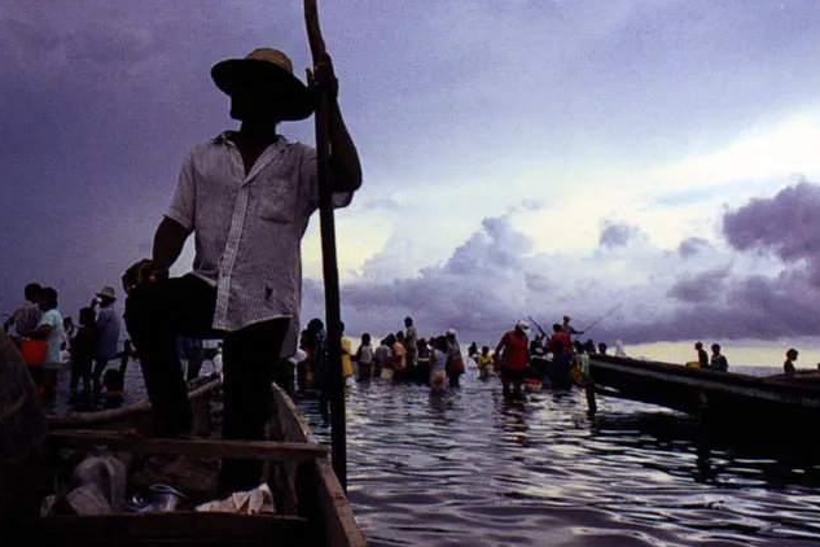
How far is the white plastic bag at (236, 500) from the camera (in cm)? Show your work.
Endpoints: (194, 508), (273, 500)
Physical size: about 32.0 cm
Size in pixels = sqrt((273 - 194)^2 + (508 - 500)^2) = 79 px
Focal length: about 670 px
Depth = focal length * physical size / size in pixels = 670 * 32.0 / 79 = 271.4 cm
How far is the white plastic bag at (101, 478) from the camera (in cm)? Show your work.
Endpoints: (111, 455), (111, 510)
Physical size: about 25.7 cm
Size in pixels = 510 - 455 = 55 px
Depth = focal length * physical size / size in pixels = 670 * 25.7 / 55 = 313.1 cm
